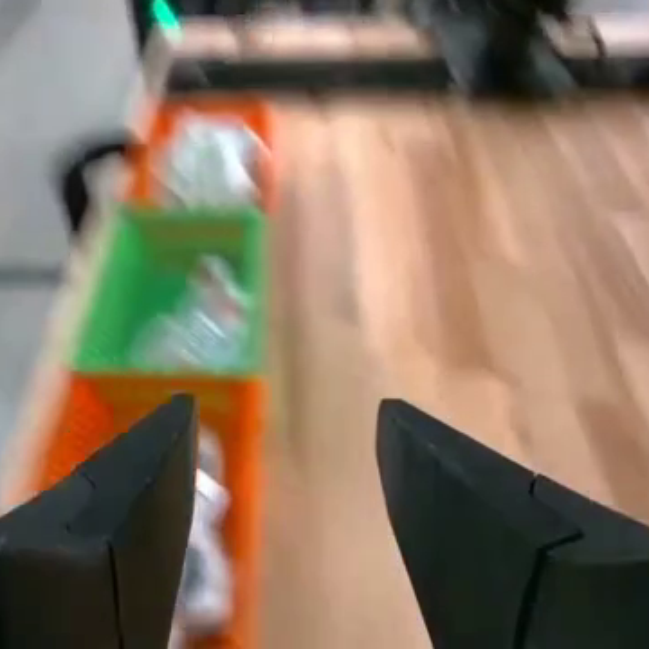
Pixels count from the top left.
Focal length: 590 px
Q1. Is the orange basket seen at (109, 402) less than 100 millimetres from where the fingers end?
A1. Nope.

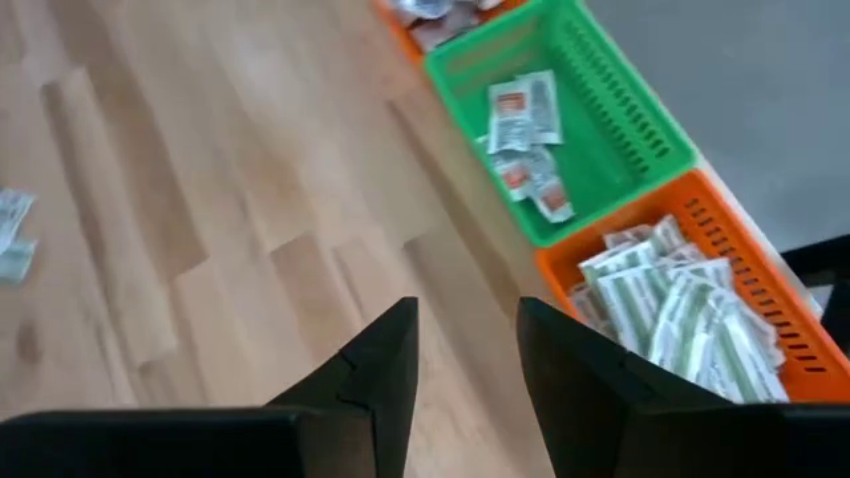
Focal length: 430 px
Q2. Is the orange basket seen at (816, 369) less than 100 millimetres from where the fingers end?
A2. Nope.

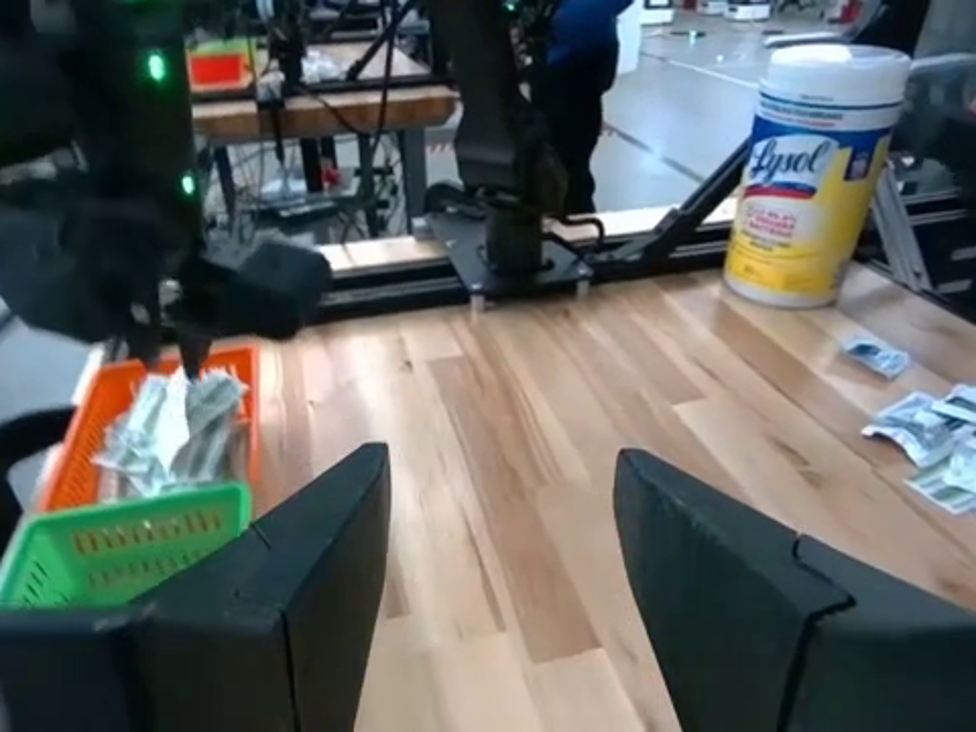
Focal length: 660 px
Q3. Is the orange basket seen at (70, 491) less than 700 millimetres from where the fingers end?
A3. Yep.

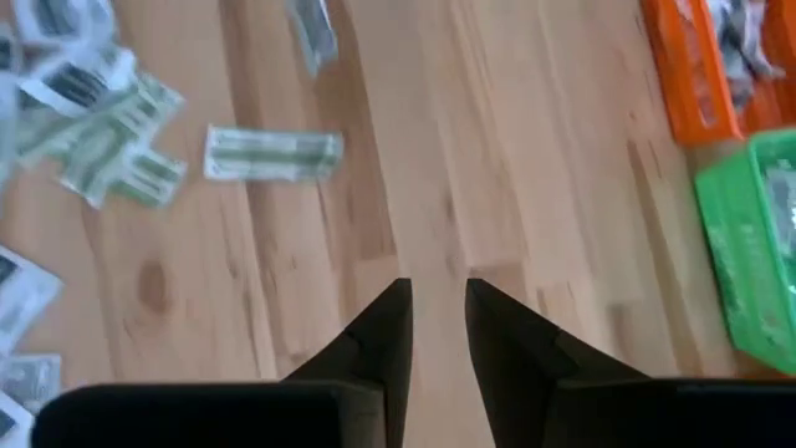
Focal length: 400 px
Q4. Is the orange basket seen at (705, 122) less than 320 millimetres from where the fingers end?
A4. Yep.

